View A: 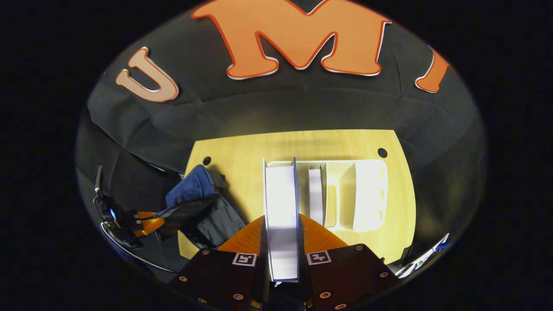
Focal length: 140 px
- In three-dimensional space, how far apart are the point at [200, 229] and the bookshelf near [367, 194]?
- 66.5 cm.
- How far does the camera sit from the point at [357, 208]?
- 30.4 cm.
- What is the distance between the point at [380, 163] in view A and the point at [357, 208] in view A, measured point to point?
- 15.6 cm.
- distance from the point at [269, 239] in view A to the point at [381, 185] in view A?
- 35.1 cm.
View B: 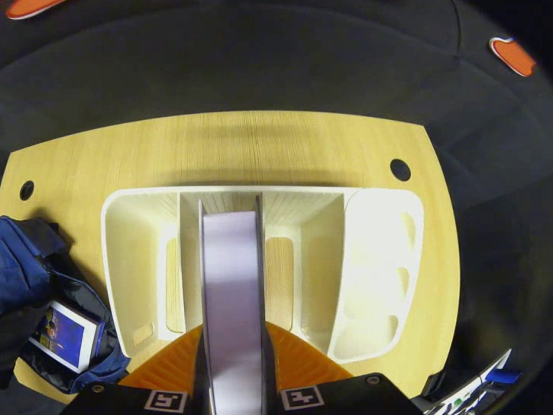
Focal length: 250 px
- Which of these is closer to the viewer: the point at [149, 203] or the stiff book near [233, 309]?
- The stiff book near [233, 309].
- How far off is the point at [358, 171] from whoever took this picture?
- 46.1 cm.
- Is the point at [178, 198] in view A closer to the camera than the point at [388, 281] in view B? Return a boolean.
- False
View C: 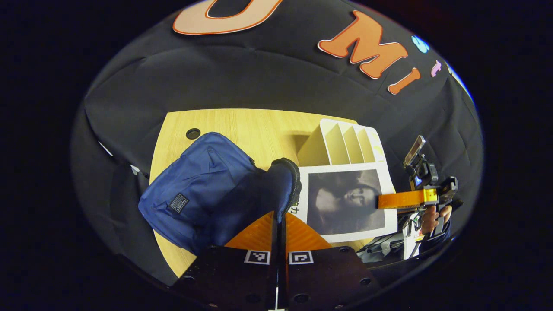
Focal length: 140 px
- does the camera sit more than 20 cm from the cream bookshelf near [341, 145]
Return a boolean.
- True
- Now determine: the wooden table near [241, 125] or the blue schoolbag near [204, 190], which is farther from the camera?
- The wooden table.
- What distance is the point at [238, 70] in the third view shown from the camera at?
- 35.9 cm.
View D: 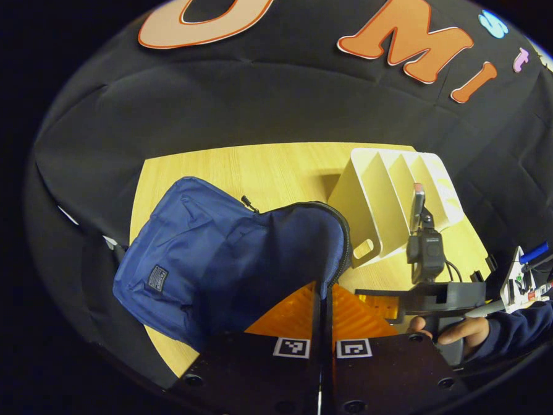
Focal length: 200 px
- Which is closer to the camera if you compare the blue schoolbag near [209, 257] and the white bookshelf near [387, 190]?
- The blue schoolbag.
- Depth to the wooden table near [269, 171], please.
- 58.5 cm.
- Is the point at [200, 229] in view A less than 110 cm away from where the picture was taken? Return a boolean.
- True
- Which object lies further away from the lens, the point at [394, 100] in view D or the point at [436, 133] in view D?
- The point at [436, 133] in view D.
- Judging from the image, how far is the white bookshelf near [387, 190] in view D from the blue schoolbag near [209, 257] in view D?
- 40.3 cm.
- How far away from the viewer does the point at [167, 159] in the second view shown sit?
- 41.5 cm.
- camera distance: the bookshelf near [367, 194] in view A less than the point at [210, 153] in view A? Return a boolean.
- True
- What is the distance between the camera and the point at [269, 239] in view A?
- 11.5 cm.
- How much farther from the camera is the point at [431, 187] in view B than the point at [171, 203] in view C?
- 25.0 cm.
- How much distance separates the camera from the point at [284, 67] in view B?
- 29.6 cm.
